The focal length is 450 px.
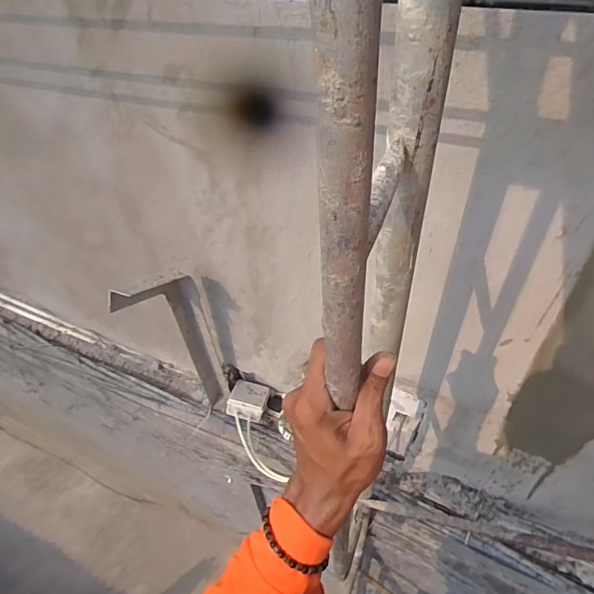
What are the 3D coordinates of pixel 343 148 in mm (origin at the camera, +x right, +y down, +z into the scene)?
(19, -61, 186)

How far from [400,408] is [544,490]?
0.386 metres

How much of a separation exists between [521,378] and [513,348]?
0.292 feet

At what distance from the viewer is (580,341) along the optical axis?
70.9 centimetres

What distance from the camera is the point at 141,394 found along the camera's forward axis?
1.559 m

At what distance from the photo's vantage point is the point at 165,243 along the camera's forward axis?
3.475 feet

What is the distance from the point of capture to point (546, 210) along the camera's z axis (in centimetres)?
58.1

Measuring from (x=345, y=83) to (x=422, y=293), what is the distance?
0.663 meters

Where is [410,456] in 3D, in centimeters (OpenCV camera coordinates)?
(33.0, 46.4, 132.4)

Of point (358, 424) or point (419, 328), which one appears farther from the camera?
point (419, 328)

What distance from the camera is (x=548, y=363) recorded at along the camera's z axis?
2.528 feet

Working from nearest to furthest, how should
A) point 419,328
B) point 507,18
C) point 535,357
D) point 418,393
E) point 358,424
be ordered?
1. point 358,424
2. point 507,18
3. point 535,357
4. point 419,328
5. point 418,393

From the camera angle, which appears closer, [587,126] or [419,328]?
[587,126]

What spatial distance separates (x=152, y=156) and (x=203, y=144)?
16.2 centimetres

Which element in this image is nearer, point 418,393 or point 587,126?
point 587,126

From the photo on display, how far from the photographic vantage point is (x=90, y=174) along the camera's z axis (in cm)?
97.0

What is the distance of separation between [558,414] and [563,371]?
5.58 inches

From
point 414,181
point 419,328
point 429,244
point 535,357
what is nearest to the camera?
point 414,181

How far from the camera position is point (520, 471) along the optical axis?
1.074 meters

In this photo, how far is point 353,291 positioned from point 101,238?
3.609 ft

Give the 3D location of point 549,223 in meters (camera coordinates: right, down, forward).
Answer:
(0.329, -0.096, 0.590)

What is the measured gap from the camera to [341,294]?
0.255m

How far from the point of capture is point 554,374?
30.89 inches
